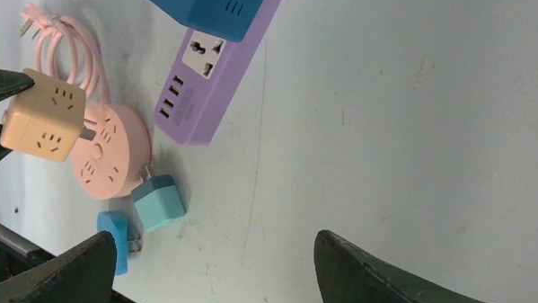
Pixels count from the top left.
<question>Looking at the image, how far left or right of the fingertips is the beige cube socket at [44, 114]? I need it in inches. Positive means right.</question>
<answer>-5.6</answer>
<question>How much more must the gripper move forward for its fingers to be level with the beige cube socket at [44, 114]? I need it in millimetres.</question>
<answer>172</answer>
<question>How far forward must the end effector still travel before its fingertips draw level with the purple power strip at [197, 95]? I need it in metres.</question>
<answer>0.179</answer>
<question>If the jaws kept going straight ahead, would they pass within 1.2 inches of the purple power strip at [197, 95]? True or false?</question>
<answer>False.</answer>
